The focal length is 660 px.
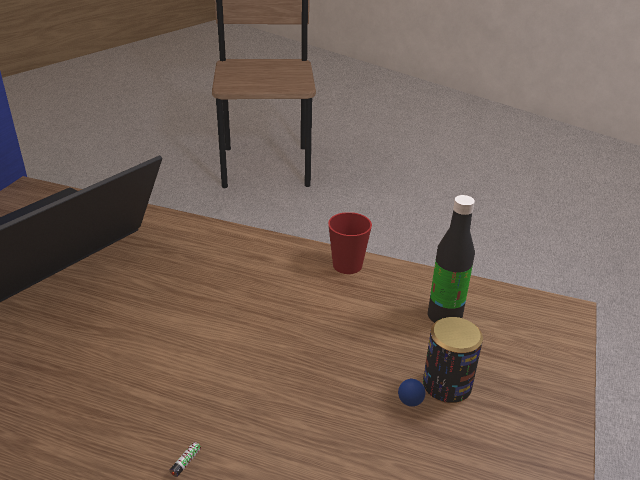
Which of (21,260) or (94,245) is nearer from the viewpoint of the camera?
(21,260)

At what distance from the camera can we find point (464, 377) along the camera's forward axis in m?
0.950

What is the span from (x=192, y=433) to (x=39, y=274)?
0.455m

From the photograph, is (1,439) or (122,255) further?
(122,255)

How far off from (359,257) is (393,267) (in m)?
0.081

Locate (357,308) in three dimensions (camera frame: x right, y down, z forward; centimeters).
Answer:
(6.5, 11.9, 115.5)

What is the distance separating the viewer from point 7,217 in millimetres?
1344

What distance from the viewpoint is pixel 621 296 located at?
2.449m

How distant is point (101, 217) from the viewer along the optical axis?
46.52 inches

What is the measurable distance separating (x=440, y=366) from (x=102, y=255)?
0.684 m

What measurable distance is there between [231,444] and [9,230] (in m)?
0.462

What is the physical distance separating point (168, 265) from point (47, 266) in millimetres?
210

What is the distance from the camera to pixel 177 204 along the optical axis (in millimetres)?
2905

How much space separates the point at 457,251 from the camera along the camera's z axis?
1040 millimetres

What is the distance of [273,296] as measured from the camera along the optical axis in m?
1.177

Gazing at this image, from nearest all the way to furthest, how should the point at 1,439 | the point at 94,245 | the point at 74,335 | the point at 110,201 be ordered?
the point at 1,439 < the point at 74,335 < the point at 110,201 < the point at 94,245

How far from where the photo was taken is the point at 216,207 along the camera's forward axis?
289.2cm

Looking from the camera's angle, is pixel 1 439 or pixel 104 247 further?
pixel 104 247

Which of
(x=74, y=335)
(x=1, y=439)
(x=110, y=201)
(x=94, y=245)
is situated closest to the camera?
(x=1, y=439)

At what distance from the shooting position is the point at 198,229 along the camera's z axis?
1.347 m

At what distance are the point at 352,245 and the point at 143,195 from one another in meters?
0.401

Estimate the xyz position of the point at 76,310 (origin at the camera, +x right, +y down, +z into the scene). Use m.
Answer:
(-0.415, 0.120, 1.133)

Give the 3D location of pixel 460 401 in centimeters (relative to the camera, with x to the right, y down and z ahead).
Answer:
(20.7, 23.8, 97.9)
